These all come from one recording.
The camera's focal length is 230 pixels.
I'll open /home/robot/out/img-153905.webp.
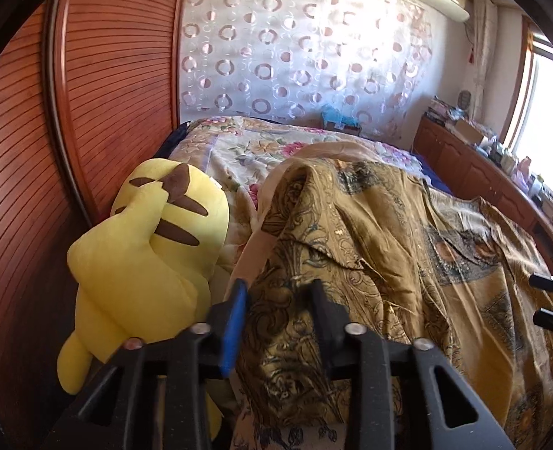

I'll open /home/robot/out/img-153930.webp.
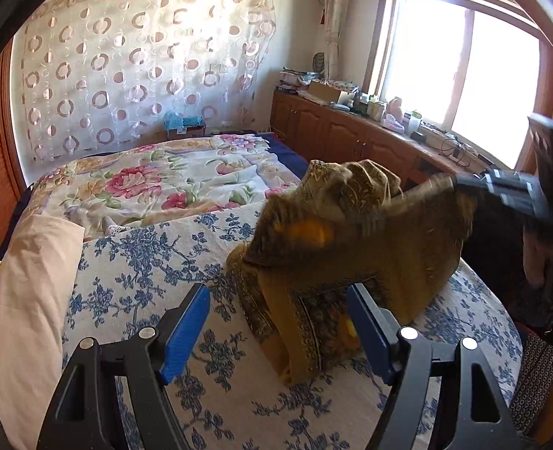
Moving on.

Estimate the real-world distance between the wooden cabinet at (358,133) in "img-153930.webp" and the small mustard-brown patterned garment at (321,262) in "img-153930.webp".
148.2 cm
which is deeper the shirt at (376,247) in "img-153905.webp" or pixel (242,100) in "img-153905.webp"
pixel (242,100) in "img-153905.webp"
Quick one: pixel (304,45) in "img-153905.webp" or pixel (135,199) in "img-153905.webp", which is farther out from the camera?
pixel (304,45) in "img-153905.webp"
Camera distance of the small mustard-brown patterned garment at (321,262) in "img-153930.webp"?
17.0 cm
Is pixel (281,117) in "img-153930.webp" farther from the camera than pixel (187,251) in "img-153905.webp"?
yep
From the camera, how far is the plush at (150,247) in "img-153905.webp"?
26.0 cm
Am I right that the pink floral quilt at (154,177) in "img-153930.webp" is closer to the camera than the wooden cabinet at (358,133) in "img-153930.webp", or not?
yep
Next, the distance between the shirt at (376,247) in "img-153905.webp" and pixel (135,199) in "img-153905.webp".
29.4 cm
